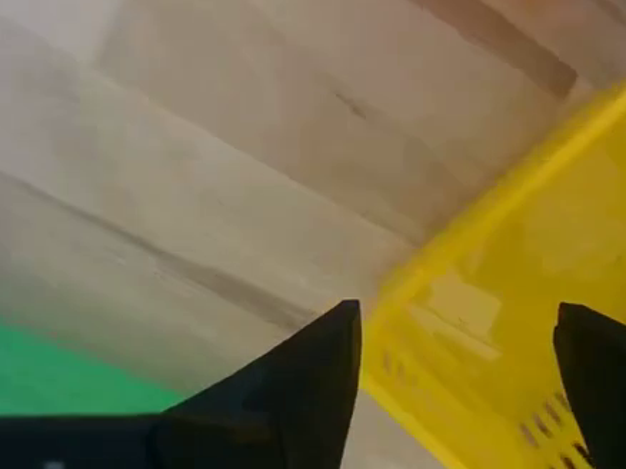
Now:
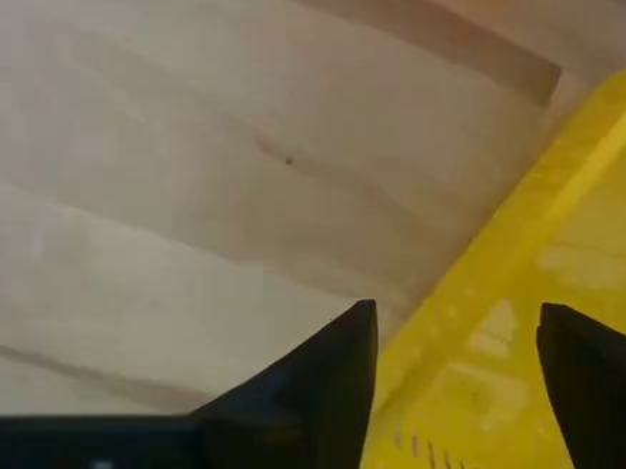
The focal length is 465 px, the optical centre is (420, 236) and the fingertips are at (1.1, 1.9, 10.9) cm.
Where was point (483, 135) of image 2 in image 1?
[509, 115]
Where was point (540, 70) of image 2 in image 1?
[563, 73]
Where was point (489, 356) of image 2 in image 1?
[466, 296]
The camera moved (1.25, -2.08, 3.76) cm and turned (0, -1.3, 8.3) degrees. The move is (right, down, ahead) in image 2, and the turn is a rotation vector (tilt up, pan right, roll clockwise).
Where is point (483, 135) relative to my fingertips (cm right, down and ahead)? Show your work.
In image 1: (509, 115)
Lens distortion: small
Corrected for the turn = (509, 115) rotated by (0, 1.3, -8.3) degrees = (501, 102)
Parallax in y = 102 − 135 = -33 px
Pixels from centre = 102 − 236 = -134 px
Depth = (focal length × move down − pixels from centre × move ahead) / parallax = (465 × (-2.08) − (-134) × 3.76) / (-33) = (-967.2 − (-503.84)) / (-33) = -463.36 / (-33) = 14.0 cm
Right of the camera = (x − centre x) × depth / focal length = (483 − 420) × 14.0 / 465 = 1.9 cm
Down from the camera = (y − centre y) × depth / focal length = (135 − 236) × 14.0 / 465 = -3.0 cm
Offset = (right, down, depth) − fingertips = (1.9, -3.0, 14.0) − (1.1, 1.9, 10.9) = (0.8, -4.9, 3.1) cm
If I closed now, would that point be between the fingertips? no
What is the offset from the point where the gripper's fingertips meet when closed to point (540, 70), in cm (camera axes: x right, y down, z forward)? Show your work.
In image 1: (563, 73)
Lens distortion: small
Corrected for the turn = (563, 73) rotated by (0, 1.3, -8.3) degrees = (549, 52)
Parallax in y = 52 − 70 = -18 px
Pixels from centre = 52 − 236 = -184 px
Depth = (focal length × move down − pixels from centre × move ahead) / parallax = (465 × (-2.08) − (-184) × 3.76) / (-18) = (-967.2 − (-691.84)) / (-18) = -275.36 / (-18) = 15.3 cm
Right of the camera = (x − centre x) × depth / focal length = (540 − 420) × 15.3 / 465 = 3.9 cm
Down from the camera = (y − centre y) × depth / focal length = (70 − 236) × 15.3 / 465 = -5.5 cm
Offset = (right, down, depth) − fingertips = (3.9, -5.5, 15.3) − (1.1, 1.9, 10.9) = (2.8, -7.4, 4.4) cm
If I closed now, would that point be between the fingertips? no
